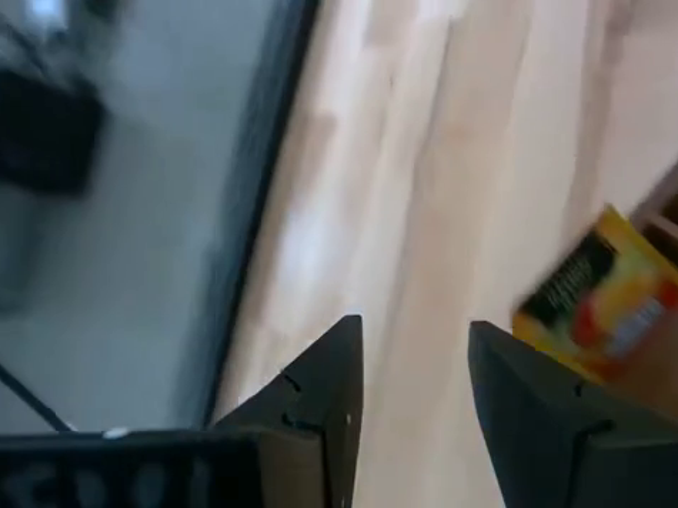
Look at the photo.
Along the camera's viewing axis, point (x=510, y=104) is 27 cm out.
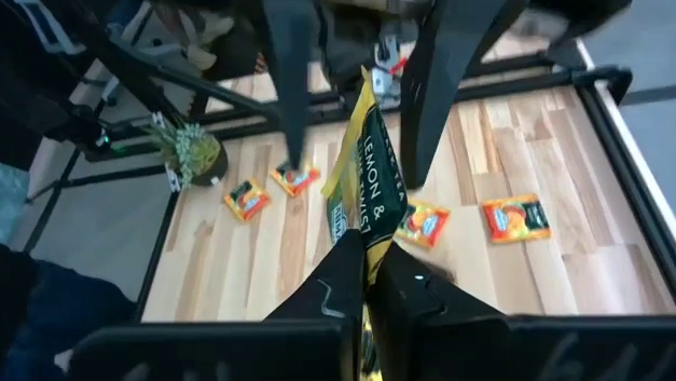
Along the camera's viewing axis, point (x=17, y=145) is 217 cm out.
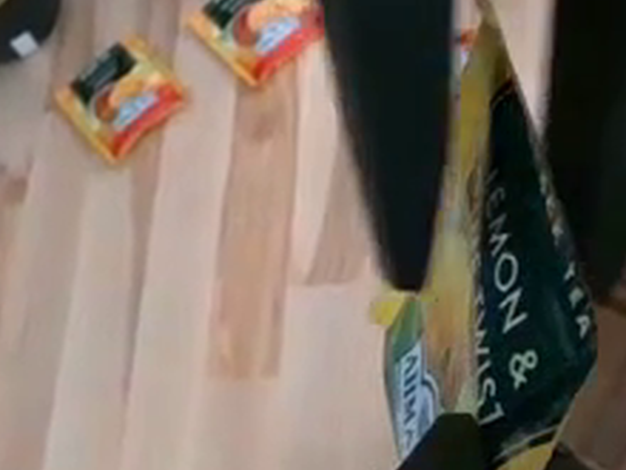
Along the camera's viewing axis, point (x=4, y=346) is 55 cm out.
